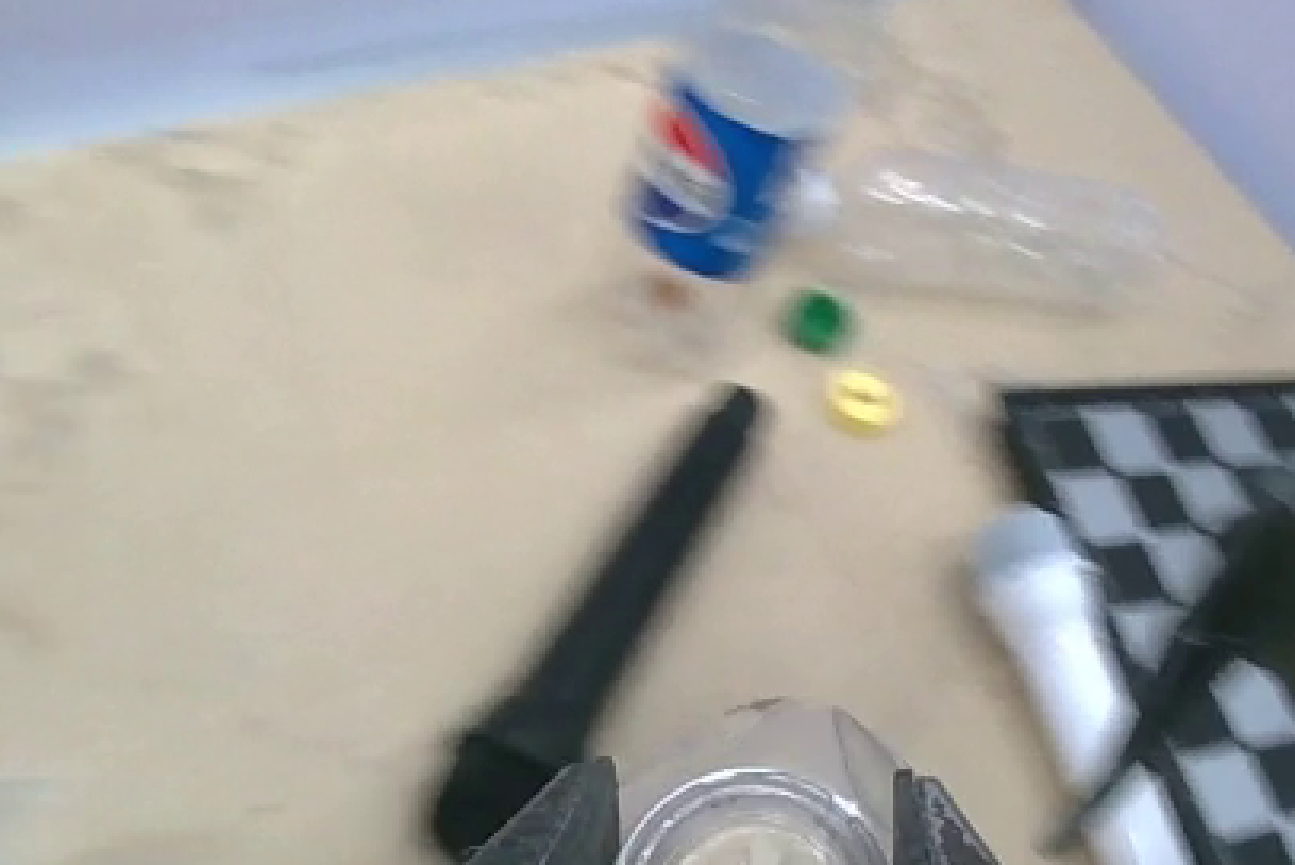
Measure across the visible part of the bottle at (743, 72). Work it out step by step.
Physical span ≈ 5.8 cm
Endpoints: (691, 43), (835, 124)
Span in the image = √((835 - 691)² + (124 - 43)²) = 165 px
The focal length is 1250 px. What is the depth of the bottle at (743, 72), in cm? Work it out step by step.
Depth = focal length × physical span / span in the image = 1250 × 5.8 / 165 = 43.9 cm
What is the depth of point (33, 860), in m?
0.371
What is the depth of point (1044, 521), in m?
0.532
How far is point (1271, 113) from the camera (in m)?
0.794
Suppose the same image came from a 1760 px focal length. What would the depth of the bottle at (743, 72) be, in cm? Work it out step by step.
Depth = focal length × physical span / span in the image = 1760 × 5.8 / 165 = 61.9 cm
